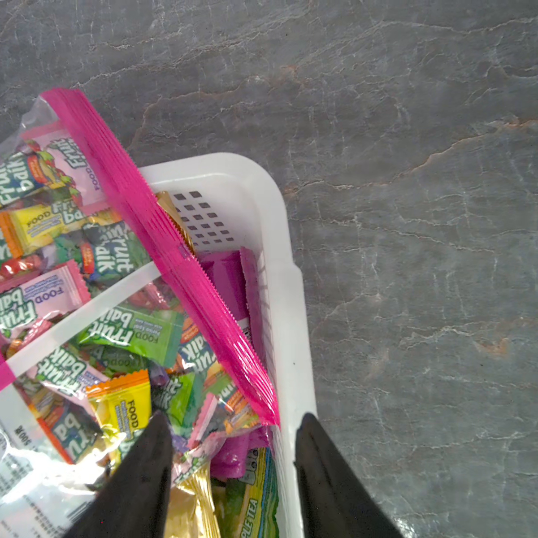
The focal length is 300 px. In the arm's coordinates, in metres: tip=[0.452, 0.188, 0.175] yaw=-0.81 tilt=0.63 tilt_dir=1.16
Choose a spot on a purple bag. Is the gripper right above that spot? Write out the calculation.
Purple bag: pixel (227, 280)
Going straight down, the gripper lands at: (255, 396)
Offset right in the image ≈ -0.027 m
Offset up in the image ≈ 0.051 m
Image right, in the arm's axes = (cos(yaw), sin(yaw)) = (cos(-0.81), sin(-0.81)) = (0.689, -0.724)
Image up, in the arm's axes = (-sin(yaw), cos(yaw)) = (0.724, 0.689)
Move = offset right × image right + offset up × image up = -0.027 × (0.689, -0.724) + 0.051 × (0.724, 0.689) = (0.018, 0.055) m
Goal = tip + move = (0.452, 0.188) + (0.018, 0.055) = (0.470, 0.243) m
Distance to move = √(0.018² + 0.055²) = 0.058 m
Lined up (within 0.02 m)? 0.058 ≥ 0.02, so no
